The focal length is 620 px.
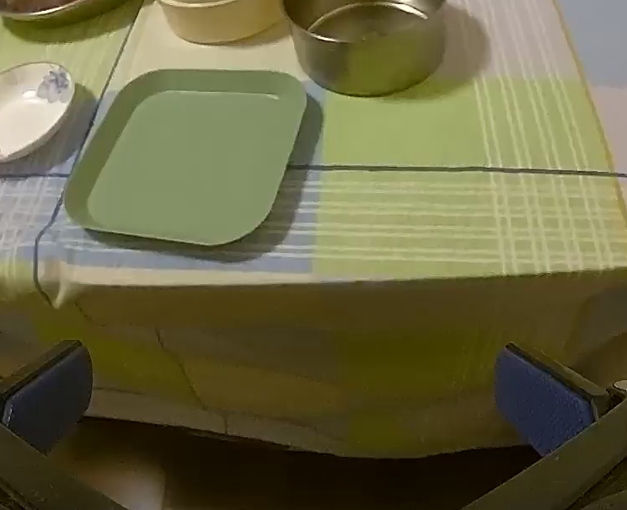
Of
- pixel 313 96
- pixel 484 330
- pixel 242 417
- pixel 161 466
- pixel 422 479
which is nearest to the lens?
pixel 484 330

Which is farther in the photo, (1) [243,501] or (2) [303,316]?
(1) [243,501]

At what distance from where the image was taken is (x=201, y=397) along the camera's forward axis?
0.721 metres

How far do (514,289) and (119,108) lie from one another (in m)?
0.287

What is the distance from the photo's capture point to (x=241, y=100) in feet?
1.360

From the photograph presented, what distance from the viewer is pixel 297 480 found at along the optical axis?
96.2cm

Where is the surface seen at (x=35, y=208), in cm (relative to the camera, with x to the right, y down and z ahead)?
(-18.8, -2.9, 39.9)

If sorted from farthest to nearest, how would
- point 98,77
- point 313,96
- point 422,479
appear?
1. point 422,479
2. point 98,77
3. point 313,96

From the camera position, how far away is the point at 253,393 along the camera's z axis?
0.669 metres

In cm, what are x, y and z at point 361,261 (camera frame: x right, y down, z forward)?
(2.6, 0.4, 33.8)

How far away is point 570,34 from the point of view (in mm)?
412

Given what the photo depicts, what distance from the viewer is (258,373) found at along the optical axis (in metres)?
0.619

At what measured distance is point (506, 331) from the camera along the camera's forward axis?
1.242 feet

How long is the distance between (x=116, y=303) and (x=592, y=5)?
0.407 meters

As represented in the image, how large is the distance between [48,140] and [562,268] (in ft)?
1.138

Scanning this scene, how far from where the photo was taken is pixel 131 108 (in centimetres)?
42.3

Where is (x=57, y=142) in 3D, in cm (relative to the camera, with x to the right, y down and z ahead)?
(-18.8, -8.1, 43.1)

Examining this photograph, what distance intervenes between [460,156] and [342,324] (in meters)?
0.122

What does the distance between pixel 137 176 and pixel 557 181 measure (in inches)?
10.18

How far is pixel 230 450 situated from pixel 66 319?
0.668m

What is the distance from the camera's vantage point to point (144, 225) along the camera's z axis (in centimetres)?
36.7

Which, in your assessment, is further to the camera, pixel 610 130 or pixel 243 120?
pixel 243 120

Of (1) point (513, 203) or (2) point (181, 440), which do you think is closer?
(1) point (513, 203)
